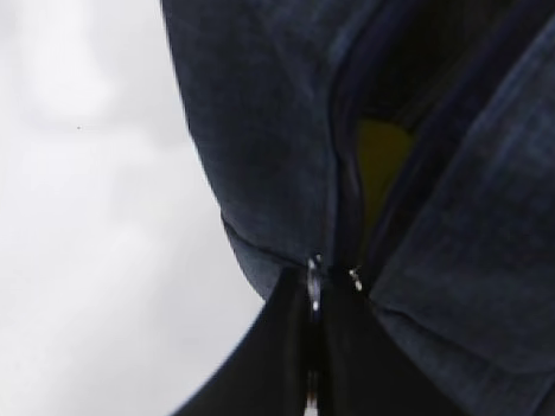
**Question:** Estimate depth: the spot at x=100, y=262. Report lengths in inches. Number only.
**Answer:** 11

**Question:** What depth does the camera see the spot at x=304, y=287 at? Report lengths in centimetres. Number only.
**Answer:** 11

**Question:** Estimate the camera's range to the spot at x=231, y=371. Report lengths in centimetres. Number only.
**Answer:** 8

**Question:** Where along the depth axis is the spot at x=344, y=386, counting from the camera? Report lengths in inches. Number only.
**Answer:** 3

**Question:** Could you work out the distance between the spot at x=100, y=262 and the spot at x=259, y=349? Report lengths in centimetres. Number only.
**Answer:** 20

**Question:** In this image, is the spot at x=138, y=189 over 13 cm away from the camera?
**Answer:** Yes

